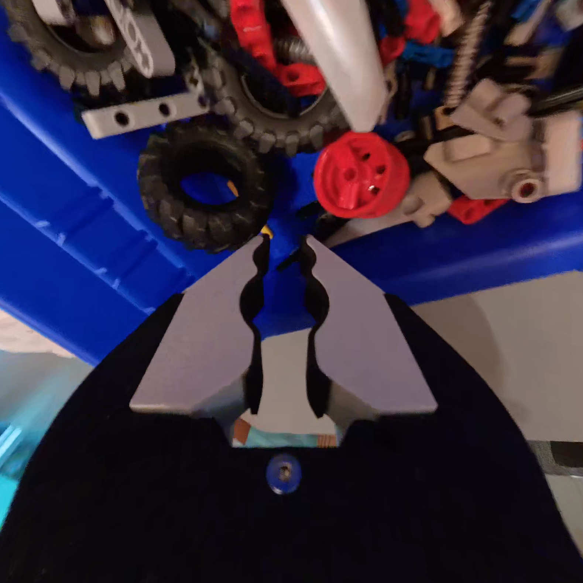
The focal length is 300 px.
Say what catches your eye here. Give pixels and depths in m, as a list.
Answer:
- small black tyre [204,187]: 0.141 m
- red wheel hub [362,175]: 0.109 m
- blue bin [47,221]: 0.100 m
- long grey panel [331,29]: 0.070 m

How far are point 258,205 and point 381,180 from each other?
0.159 feet

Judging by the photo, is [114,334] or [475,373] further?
[114,334]

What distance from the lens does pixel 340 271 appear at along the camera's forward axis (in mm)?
108

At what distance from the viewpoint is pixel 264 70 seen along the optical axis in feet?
0.285

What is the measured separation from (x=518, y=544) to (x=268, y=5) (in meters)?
0.133

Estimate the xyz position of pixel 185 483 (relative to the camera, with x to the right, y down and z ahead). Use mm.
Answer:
(-17, 31, 51)

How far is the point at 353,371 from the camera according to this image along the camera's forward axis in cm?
7.4

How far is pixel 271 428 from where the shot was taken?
16.71 inches

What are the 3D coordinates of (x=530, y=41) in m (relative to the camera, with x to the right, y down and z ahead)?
(0.075, -0.079, 0.089)

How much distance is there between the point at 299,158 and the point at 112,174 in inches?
3.12

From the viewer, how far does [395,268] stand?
0.388 feet

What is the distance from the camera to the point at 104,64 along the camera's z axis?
91 millimetres

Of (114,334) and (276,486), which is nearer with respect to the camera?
(276,486)

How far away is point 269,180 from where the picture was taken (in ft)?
0.391

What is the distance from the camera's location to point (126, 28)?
0.259 feet

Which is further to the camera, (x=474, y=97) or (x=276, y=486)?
(x=474, y=97)

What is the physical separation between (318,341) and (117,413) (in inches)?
1.91
